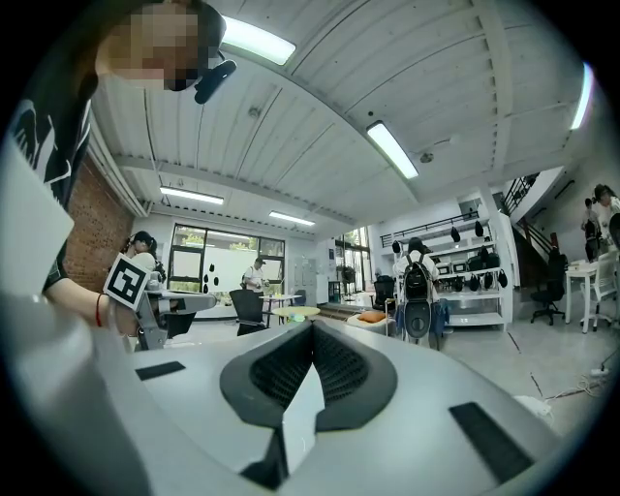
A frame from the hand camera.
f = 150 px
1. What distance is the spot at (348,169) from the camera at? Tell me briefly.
Along the camera's viewing axis, the spot at (348,169) is 2.26 m out.
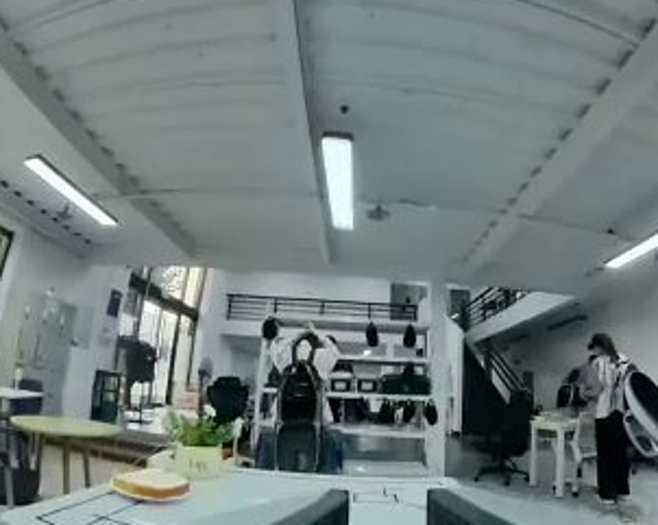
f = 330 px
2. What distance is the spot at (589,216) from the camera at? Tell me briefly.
Along the camera's viewing axis, the spot at (589,216) is 2.84 m out.
